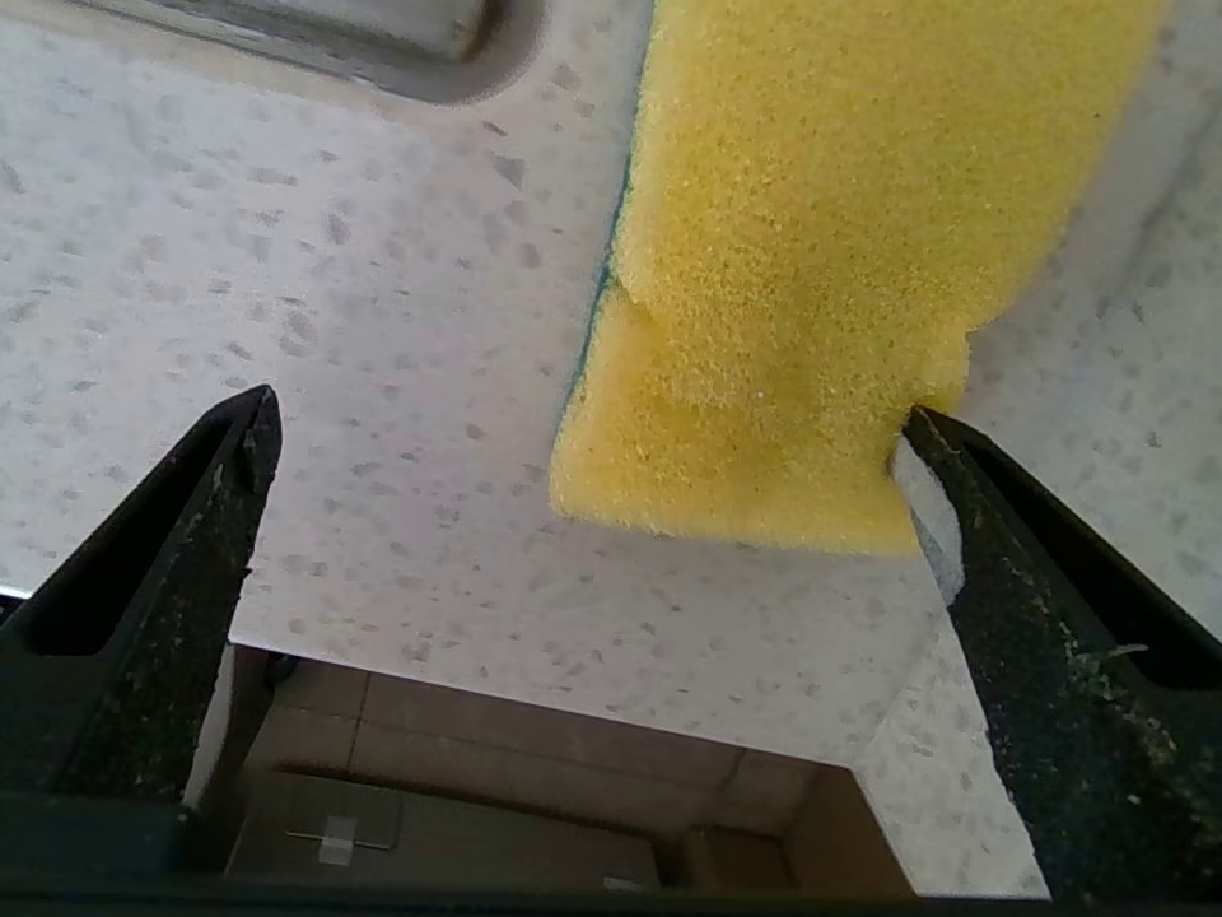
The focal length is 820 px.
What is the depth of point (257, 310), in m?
0.136
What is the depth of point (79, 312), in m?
0.134
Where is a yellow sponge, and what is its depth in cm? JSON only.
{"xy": [871, 131], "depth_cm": 11.3}
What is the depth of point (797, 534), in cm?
13.9
